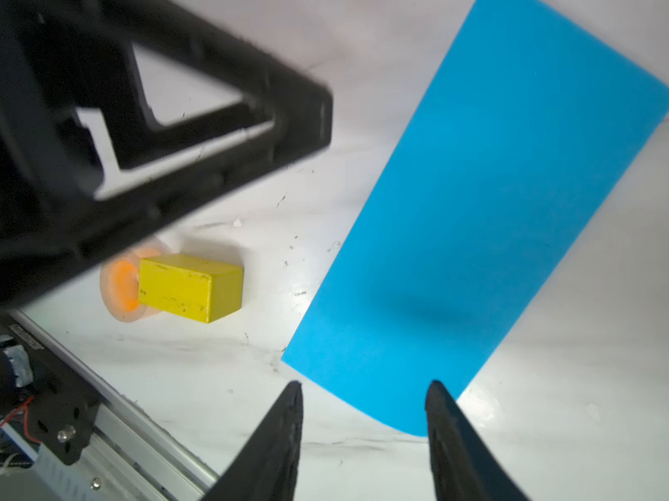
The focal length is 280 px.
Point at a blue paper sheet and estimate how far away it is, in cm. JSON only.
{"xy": [534, 120], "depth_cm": 12.6}
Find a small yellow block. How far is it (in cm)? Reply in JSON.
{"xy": [194, 287], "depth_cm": 17.2}
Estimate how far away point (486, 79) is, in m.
0.12
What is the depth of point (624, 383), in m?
0.14
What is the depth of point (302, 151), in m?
0.07
